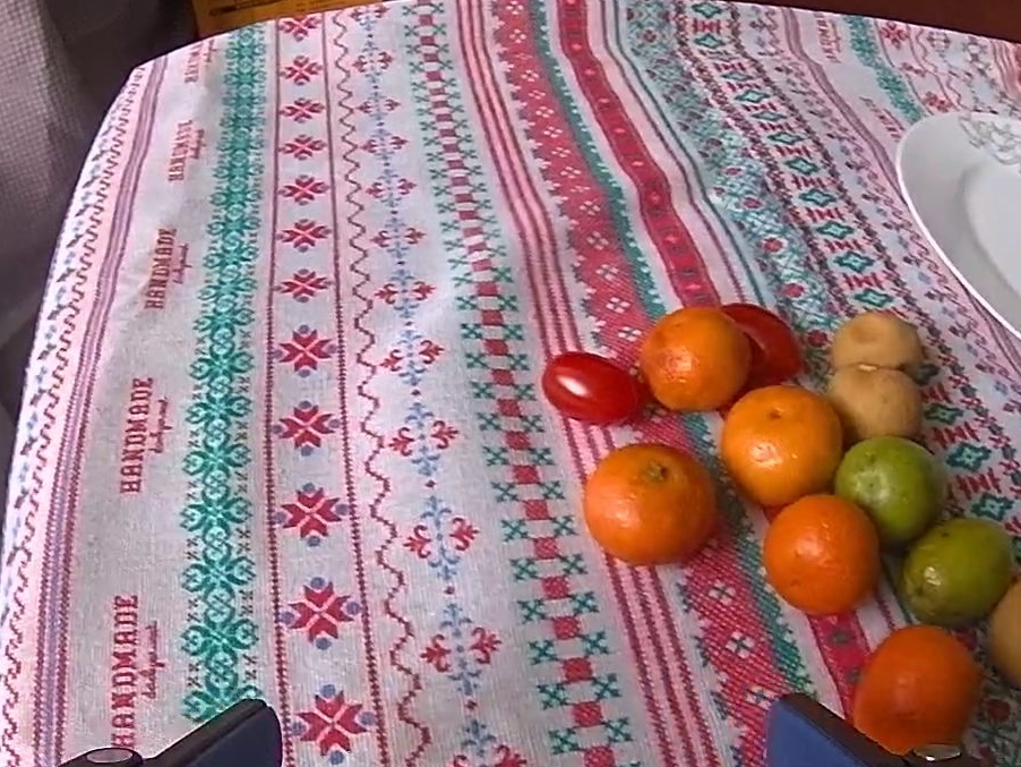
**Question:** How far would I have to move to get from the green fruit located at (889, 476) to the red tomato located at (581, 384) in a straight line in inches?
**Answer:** 3.4 inches

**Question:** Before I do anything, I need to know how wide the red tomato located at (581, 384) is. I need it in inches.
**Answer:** 0.7 inches

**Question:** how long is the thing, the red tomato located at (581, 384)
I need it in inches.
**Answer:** 1.1 inches

